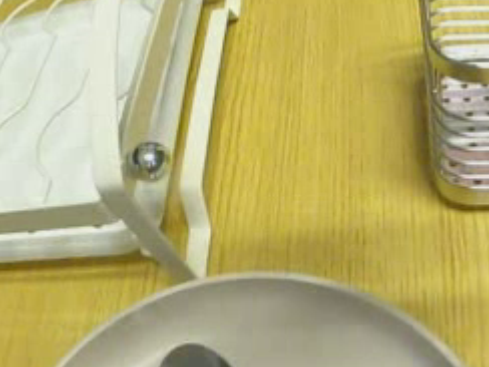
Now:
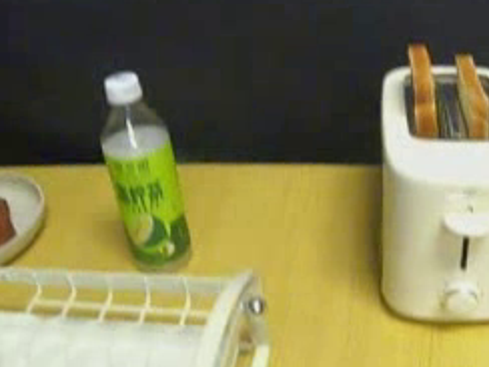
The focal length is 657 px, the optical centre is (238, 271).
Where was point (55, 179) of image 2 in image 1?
out of view
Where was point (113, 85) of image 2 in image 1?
out of view
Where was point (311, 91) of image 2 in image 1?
out of view
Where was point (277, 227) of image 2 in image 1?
out of view
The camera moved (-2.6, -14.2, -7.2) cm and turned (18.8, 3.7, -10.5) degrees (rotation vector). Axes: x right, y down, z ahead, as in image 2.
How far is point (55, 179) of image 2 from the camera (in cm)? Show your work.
Same point in image 1: out of view, so can't triangulate
Depth by eye ~ 81.3 cm
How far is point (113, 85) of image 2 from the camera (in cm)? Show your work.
Same point in image 1: out of view, so can't triangulate
Depth by eye ~ 52.9 cm
